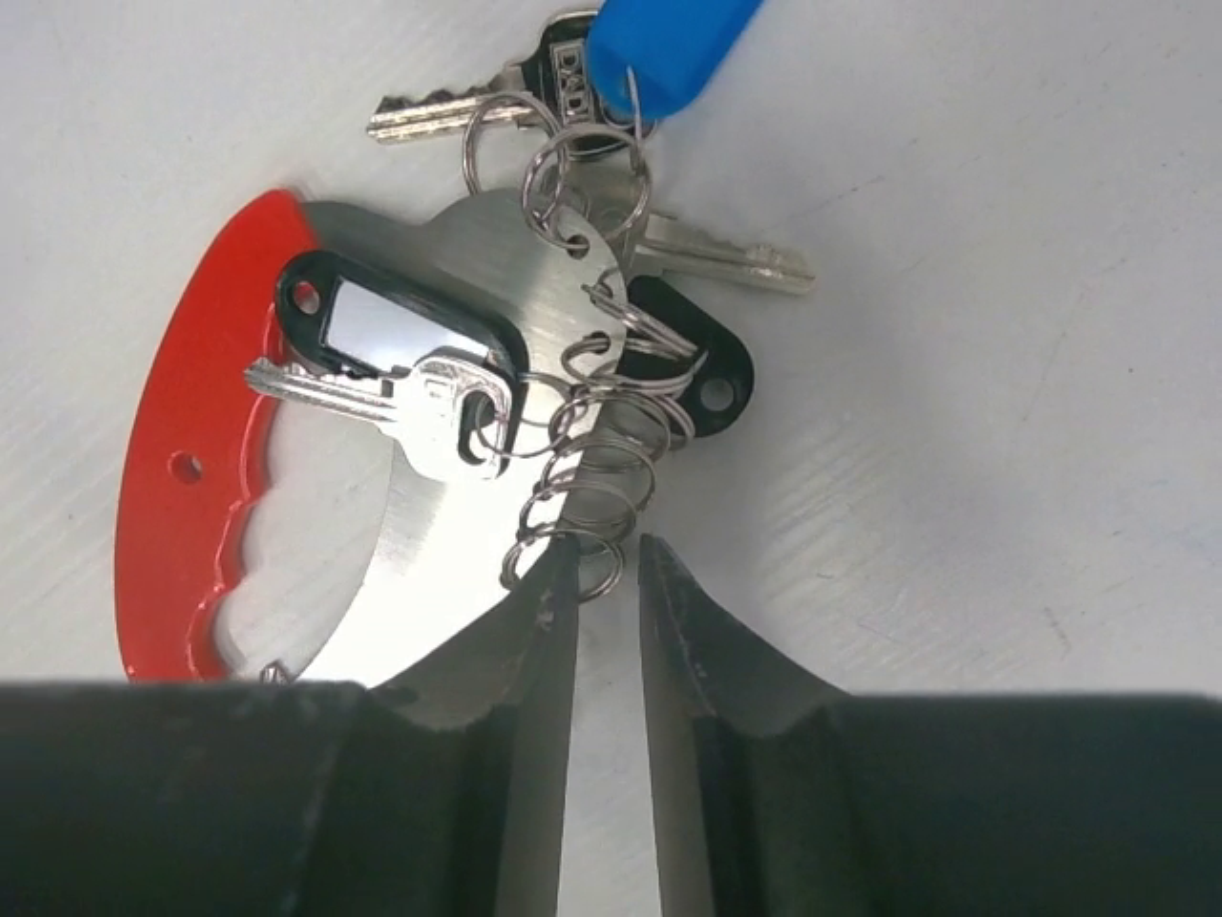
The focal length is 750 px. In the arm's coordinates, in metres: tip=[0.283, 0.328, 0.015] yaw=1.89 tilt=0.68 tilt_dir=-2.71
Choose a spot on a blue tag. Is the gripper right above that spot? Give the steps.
Blue tag: at (673, 42)
Where the gripper would land: (607, 550)
Gap right in the picture ~ 0.011 m
Gap up in the picture ~ 0.095 m
Picture right, in the arm's axes = (cos(yaw), sin(yaw)) = (cos(1.89), sin(1.89)) = (-0.314, 0.949)
Picture up, in the arm's axes = (-sin(yaw), cos(yaw)) = (-0.949, -0.314)
Move = gap right * picture right + gap up * picture up = 0.011 * (-0.314, 0.949) + 0.095 * (-0.949, -0.314) = (-0.094, -0.019) m
Target = tip + move = (0.283, 0.328) + (-0.094, -0.019) = (0.189, 0.309) m
Length of the move = sqrt((-0.094)**2 + (-0.019)**2) = 0.096 m
Lined up (within 0.02 m)? 0.096 >= 0.02, so no
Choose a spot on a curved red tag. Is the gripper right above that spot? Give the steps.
Curved red tag: at (193, 472)
Where the gripper would land: (607, 550)
Gap right in the picture ~ -0.088 m
Gap up in the picture ~ 0.015 m
Picture right, in the arm's axes = (cos(yaw), sin(yaw)) = (cos(1.89), sin(1.89)) = (-0.314, 0.949)
Picture up, in the arm's axes = (-sin(yaw), cos(yaw)) = (-0.949, -0.314)
Move = gap right * picture right + gap up * picture up = -0.088 * (-0.314, 0.949) + 0.015 * (-0.949, -0.314) = (0.013, -0.088) m
Target = tip + move = (0.283, 0.328) + (0.013, -0.088) = (0.296, 0.240) m
Length of the move = sqrt(0.013**2 + (-0.088)**2) = 0.089 m
Lined up (within 0.02 m)? 0.089 >= 0.02, so no
